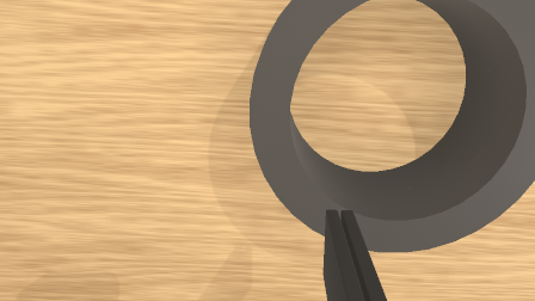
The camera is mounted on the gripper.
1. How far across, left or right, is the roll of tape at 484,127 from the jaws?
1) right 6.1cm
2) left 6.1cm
1)
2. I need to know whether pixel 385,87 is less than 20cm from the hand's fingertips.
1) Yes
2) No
1)
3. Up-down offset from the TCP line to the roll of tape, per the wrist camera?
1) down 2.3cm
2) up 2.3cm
2)
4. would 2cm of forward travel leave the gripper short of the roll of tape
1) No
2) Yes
2)
